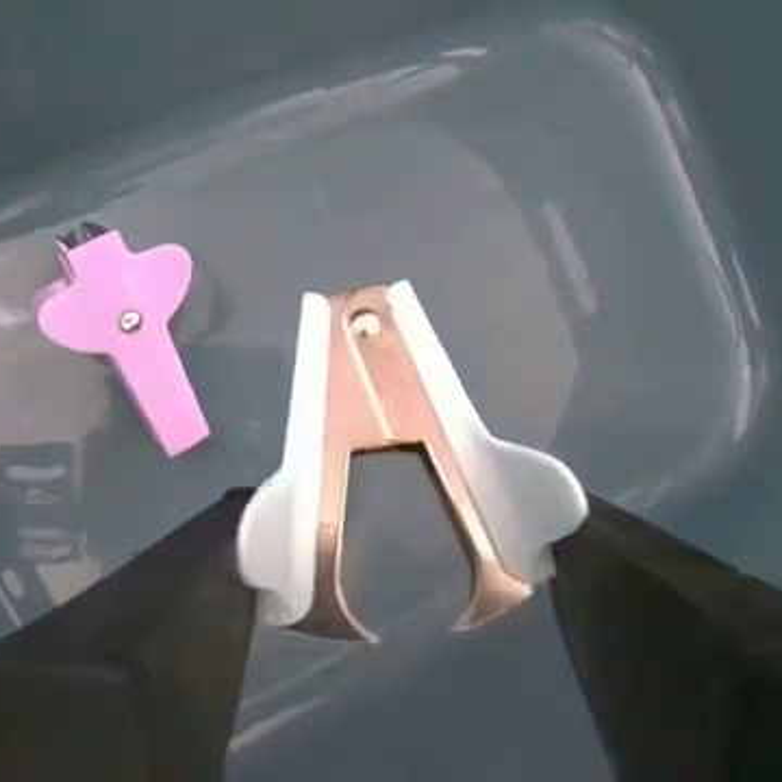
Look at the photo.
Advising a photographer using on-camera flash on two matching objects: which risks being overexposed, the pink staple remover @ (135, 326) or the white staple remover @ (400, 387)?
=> the white staple remover
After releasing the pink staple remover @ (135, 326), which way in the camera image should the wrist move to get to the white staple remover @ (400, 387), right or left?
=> right
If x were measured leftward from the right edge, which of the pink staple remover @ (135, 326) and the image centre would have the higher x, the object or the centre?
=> the object
